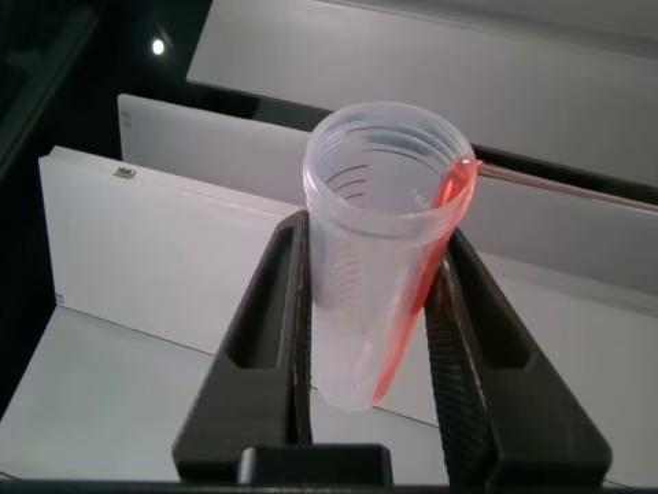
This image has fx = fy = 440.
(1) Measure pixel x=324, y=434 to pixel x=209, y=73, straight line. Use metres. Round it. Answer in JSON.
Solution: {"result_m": 1.3}
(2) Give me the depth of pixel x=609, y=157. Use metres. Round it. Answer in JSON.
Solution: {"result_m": 1.4}
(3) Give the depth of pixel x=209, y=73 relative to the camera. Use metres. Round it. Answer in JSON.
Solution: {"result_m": 1.6}
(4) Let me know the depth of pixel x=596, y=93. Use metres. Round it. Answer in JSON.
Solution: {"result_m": 1.4}
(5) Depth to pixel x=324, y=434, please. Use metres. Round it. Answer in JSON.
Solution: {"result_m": 1.0}
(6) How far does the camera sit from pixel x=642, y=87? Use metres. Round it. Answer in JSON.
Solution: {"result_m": 1.4}
